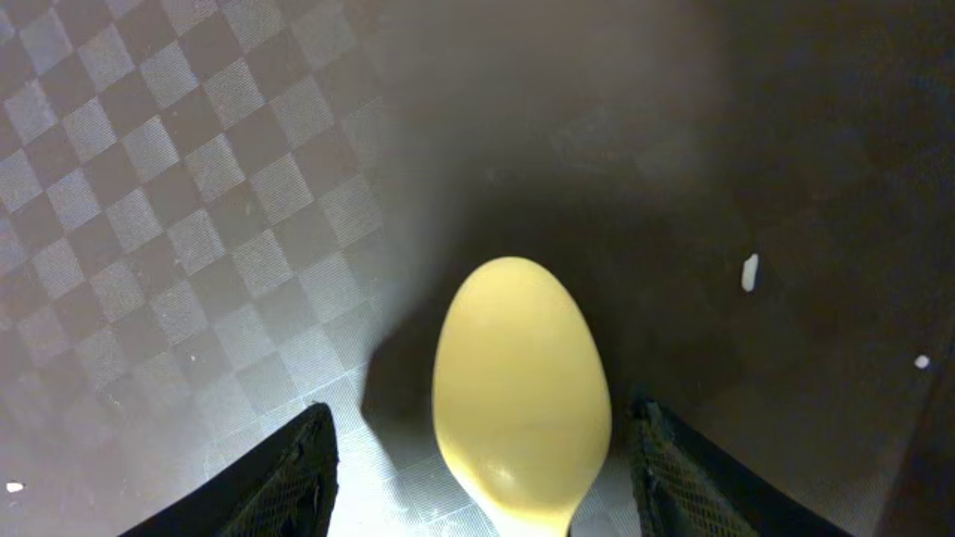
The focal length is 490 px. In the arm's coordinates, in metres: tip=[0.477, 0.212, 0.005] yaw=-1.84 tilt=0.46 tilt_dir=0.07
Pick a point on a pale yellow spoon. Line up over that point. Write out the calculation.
Pale yellow spoon: at (523, 397)
Where the gripper would land: (472, 443)
Error right in the image ~ 0.010 m
Error up in the image ~ 0.010 m
Image right, in the arm's axes = (cos(yaw), sin(yaw)) = (cos(-1.84), sin(-1.84)) = (-0.266, -0.964)
Image up, in the arm's axes = (-sin(yaw), cos(yaw)) = (0.964, -0.266)
Move = error right * image right + error up * image up = 0.010 * (-0.266, -0.964) + 0.010 * (0.964, -0.266) = (0.007, -0.012) m
Goal = tip + move = (0.477, 0.212) + (0.007, -0.012) = (0.484, 0.200) m
Length of the move = sqrt(0.007**2 + (-0.012)**2) = 0.014 m
Lined up before the move (within 0.02 m)? 0.014 < 0.02, so yes
